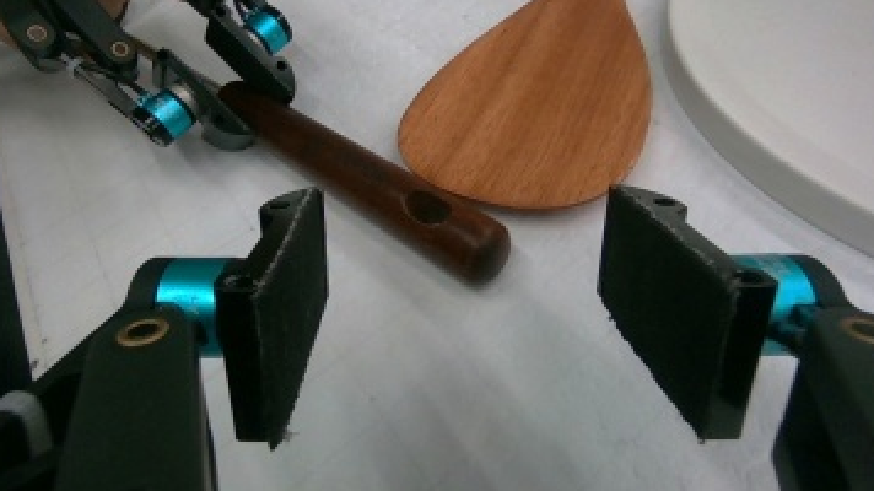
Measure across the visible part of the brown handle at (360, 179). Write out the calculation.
Actual span ≈ 1.5 cm
Opposite edges: (349, 199), (374, 154)
Apparent span = √((374 - 349)² + (199 - 154)²) = 51 px
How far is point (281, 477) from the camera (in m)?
0.122
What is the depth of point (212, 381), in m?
0.130
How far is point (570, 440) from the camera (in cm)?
11.4
